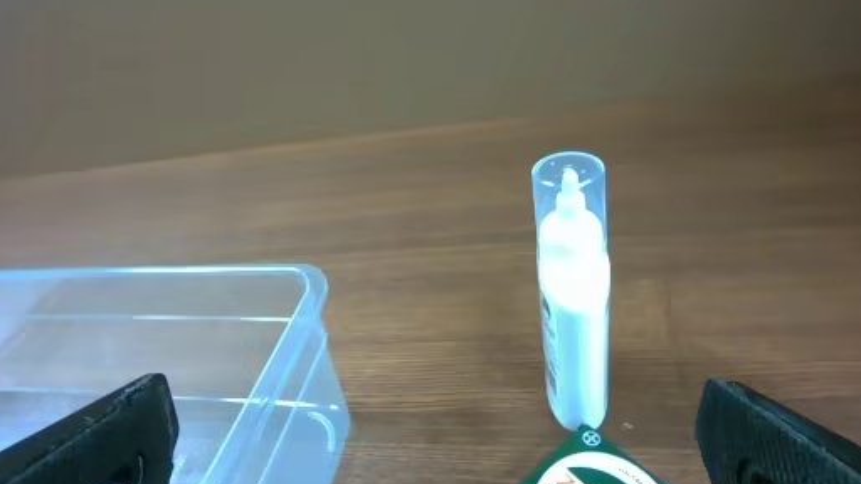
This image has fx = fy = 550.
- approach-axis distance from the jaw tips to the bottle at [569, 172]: 12.8 cm
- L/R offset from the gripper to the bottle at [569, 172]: 4.6 cm right
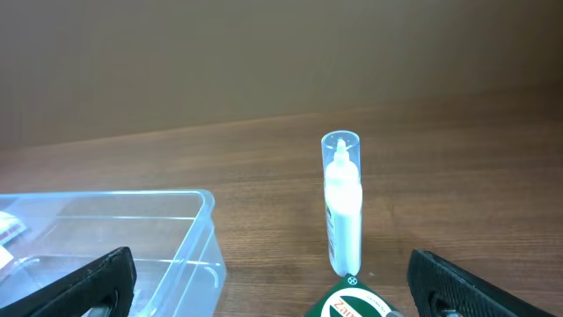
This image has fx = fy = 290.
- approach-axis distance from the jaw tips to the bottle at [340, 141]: 12.8 cm
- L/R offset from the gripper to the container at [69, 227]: 24.0 cm left
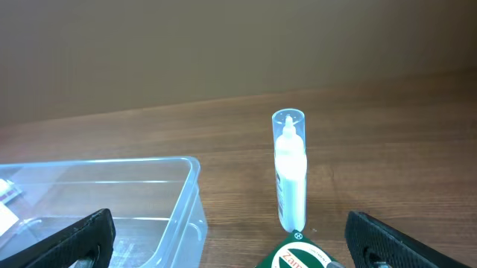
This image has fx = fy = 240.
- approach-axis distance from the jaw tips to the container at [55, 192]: 18.8 cm
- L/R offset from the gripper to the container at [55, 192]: 24.6 cm left
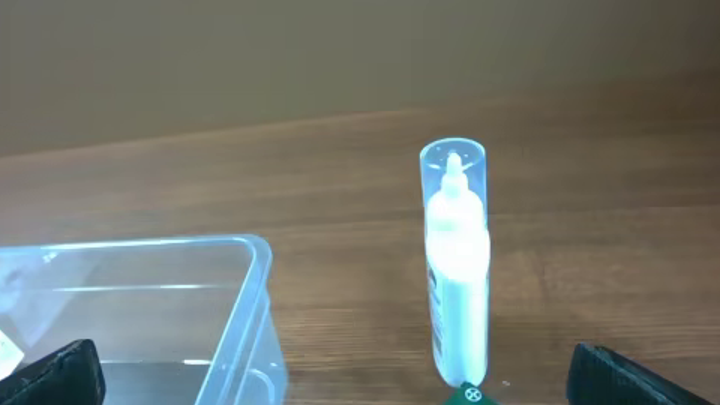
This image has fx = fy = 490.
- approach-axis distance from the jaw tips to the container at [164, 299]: 17.0 cm
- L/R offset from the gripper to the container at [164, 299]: 11.4 cm left
